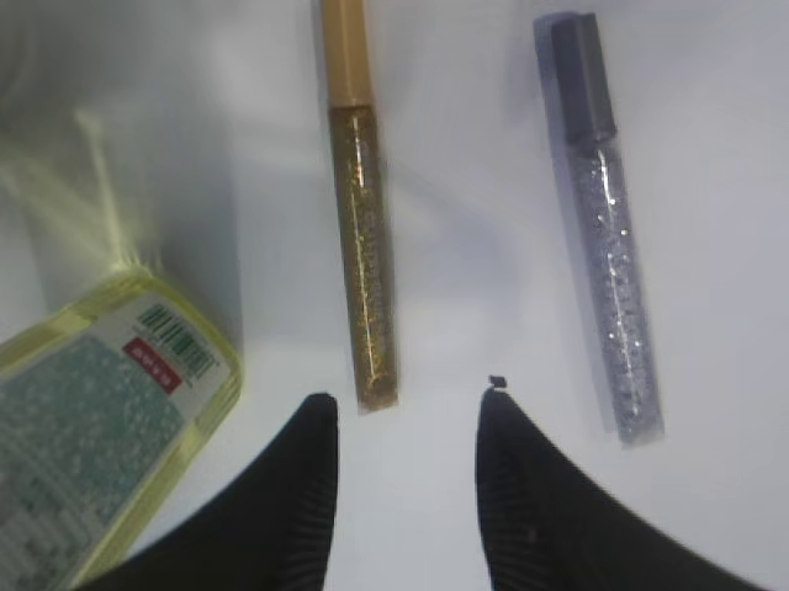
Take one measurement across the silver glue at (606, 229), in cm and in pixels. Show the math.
Actual span: about 1.3 cm
Edge pixels: (584, 233), (631, 225)
Span in the image = sqrt((631 - 584)^2 + (233 - 225)^2) = 48 px
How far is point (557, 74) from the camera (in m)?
0.168
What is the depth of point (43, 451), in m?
0.132
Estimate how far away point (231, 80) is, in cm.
18.5
